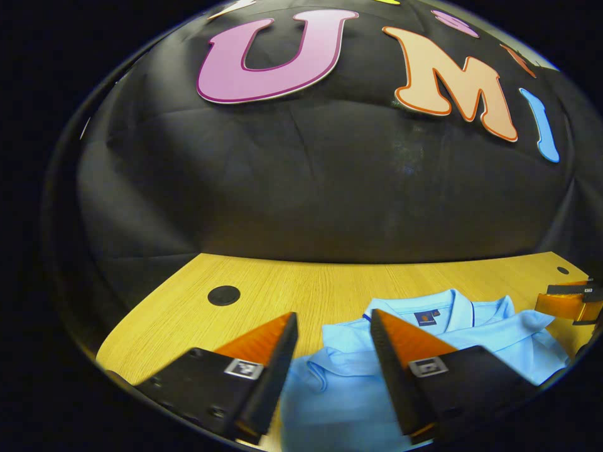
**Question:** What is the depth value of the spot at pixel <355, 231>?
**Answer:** Roughly 34.2 centimetres from the viewpoint.

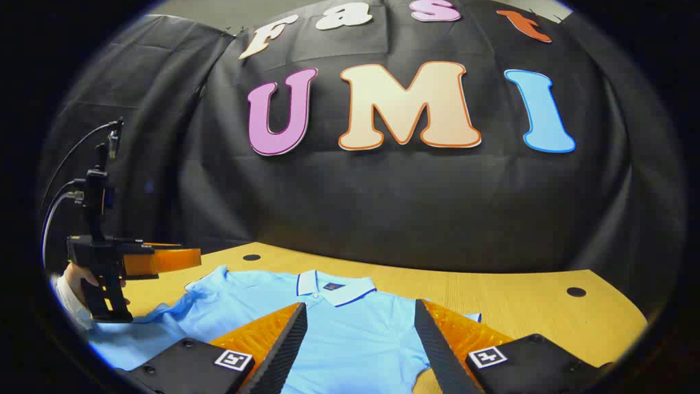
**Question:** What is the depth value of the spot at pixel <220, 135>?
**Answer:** Roughly 71.6 centimetres from the viewpoint.

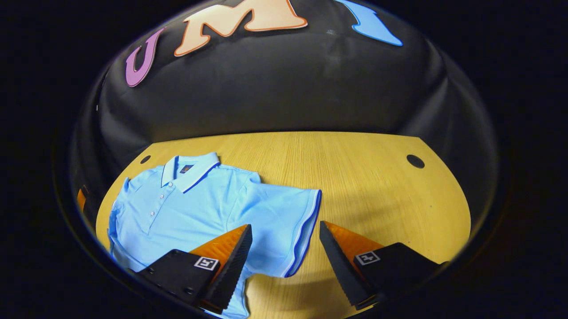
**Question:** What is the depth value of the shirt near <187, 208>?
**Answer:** Roughly 19.1 centimetres from the viewpoint.

